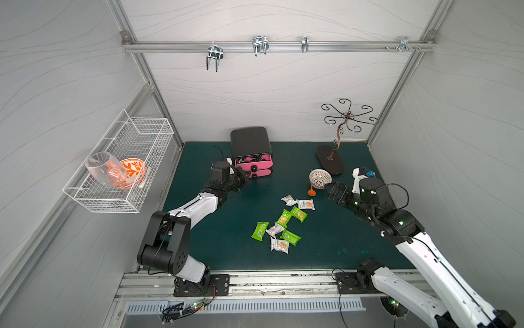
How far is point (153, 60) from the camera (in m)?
0.887
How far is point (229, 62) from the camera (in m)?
0.888
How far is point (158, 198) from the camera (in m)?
1.046
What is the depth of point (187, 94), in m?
1.014
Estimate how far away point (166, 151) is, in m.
0.775
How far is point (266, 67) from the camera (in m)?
0.925
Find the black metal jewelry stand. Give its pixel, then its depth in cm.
(334, 165), 111.0 cm
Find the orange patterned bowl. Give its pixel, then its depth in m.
(135, 169), 0.688 m
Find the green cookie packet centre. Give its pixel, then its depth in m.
(283, 220), 0.907 m
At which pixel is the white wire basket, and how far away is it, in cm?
(131, 152), 76.3 cm
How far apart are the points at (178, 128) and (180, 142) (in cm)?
10.5
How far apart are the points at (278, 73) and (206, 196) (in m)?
0.651
